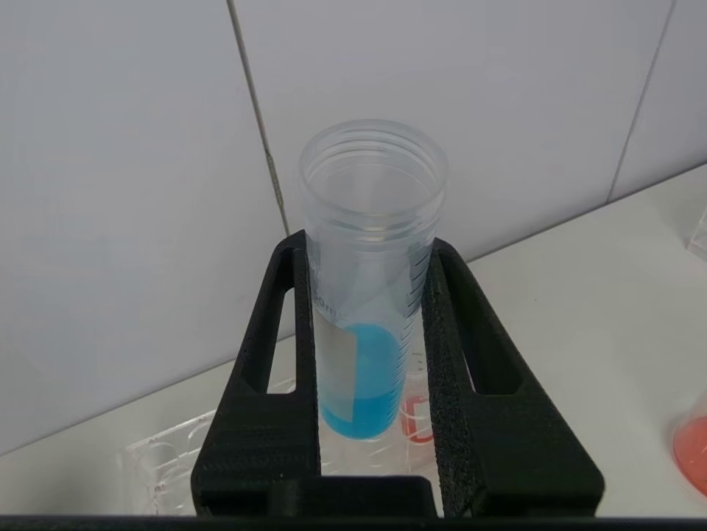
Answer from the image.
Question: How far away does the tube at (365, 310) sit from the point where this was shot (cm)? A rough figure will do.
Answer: 12 cm

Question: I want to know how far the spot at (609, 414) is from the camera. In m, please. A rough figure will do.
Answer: 0.41 m

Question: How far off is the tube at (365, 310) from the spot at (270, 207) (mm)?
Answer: 283 mm

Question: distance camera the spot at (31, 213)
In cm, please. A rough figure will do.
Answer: 30 cm

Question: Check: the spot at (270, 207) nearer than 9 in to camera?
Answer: no

